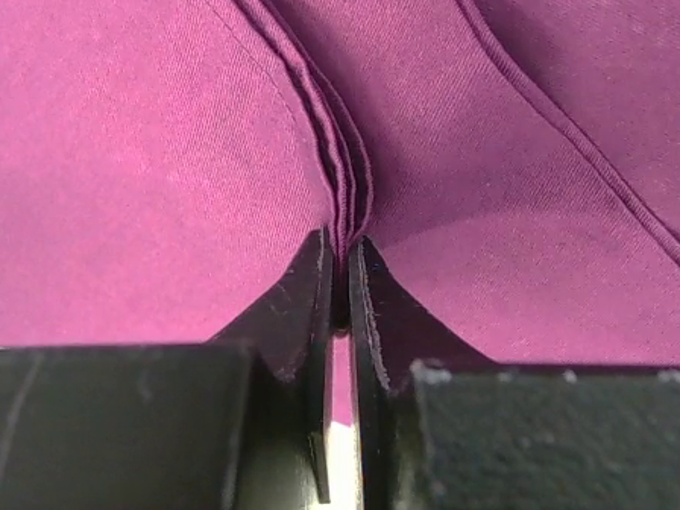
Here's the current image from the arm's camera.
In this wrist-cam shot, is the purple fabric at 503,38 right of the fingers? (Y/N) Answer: Y
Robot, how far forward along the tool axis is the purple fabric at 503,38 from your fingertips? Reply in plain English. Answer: In the gripper's forward direction, the gap from the tips to the purple fabric at 503,38 measures 2.9 centimeters.
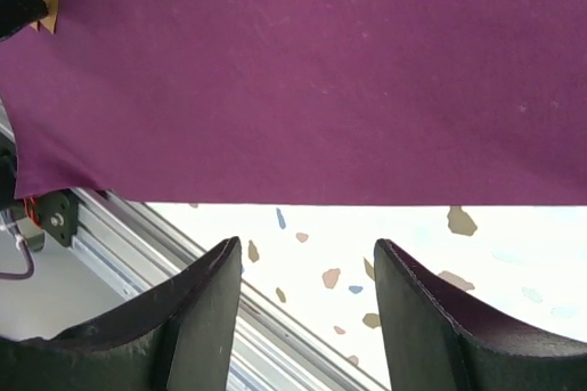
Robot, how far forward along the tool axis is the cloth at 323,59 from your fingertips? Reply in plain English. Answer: In the gripper's forward direction, the gap from the tips to the cloth measures 13.8 centimeters.
